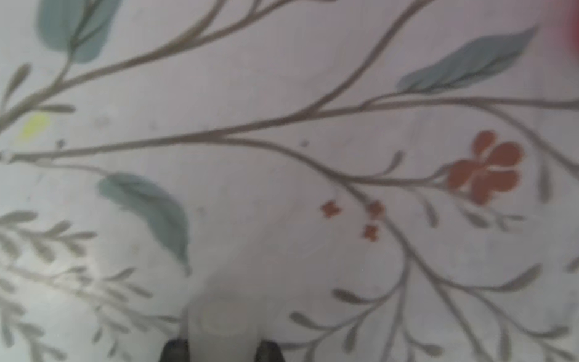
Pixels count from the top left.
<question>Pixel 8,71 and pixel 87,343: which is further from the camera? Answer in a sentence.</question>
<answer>Pixel 87,343, it's more distant.</answer>
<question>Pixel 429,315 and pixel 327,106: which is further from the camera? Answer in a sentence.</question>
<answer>Pixel 429,315, it's more distant.</answer>
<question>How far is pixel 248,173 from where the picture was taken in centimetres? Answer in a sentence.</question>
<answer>The camera is 9.0 cm from pixel 248,173.</answer>
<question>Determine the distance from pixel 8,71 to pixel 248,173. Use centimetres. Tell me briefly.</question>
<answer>Estimated: 5.3 cm.</answer>
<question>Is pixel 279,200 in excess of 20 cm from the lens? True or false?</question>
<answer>false</answer>
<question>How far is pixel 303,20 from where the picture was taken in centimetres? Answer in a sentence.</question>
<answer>Its depth is about 8.1 cm.</answer>
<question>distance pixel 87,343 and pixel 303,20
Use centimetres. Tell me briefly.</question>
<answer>Looks like 8.5 cm.</answer>
